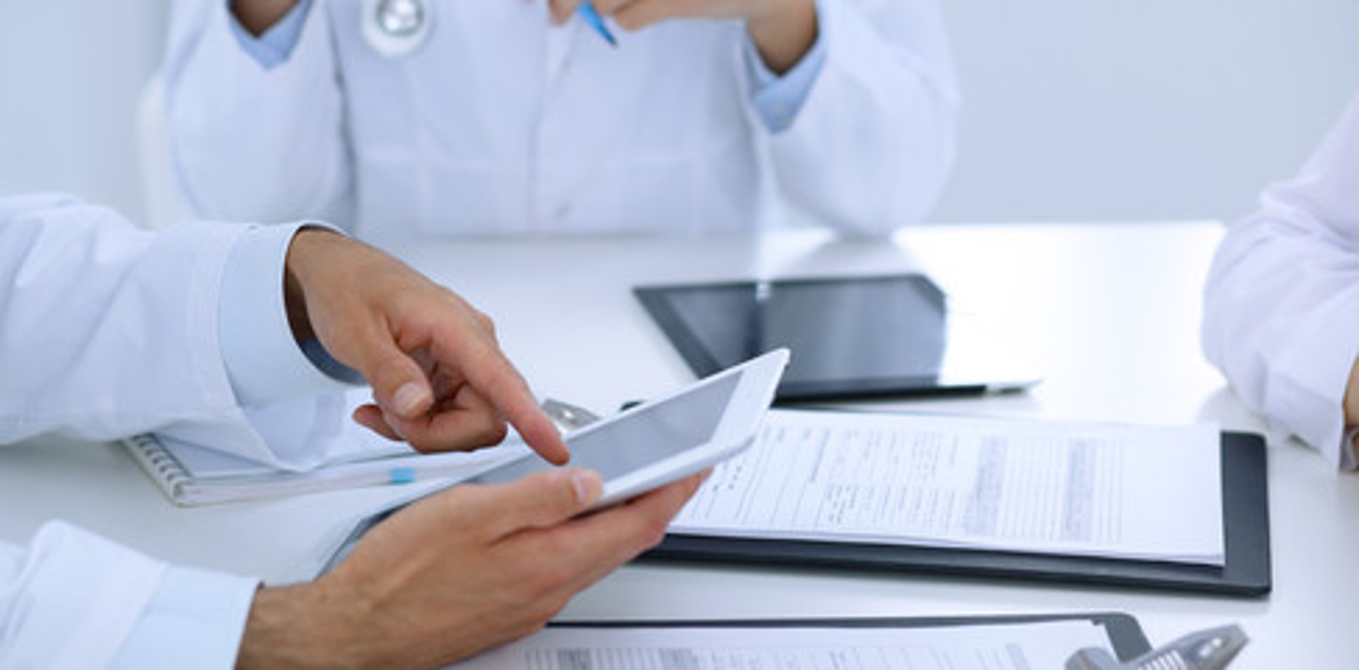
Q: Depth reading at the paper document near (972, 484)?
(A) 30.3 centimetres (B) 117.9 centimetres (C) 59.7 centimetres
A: (B) 117.9 centimetres
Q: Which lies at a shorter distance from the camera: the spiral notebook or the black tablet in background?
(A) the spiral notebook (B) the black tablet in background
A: (A) the spiral notebook
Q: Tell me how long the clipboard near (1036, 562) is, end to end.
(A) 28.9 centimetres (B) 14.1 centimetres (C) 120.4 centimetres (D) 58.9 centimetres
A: (A) 28.9 centimetres
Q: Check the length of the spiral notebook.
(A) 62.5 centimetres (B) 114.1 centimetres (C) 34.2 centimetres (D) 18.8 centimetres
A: (D) 18.8 centimetres
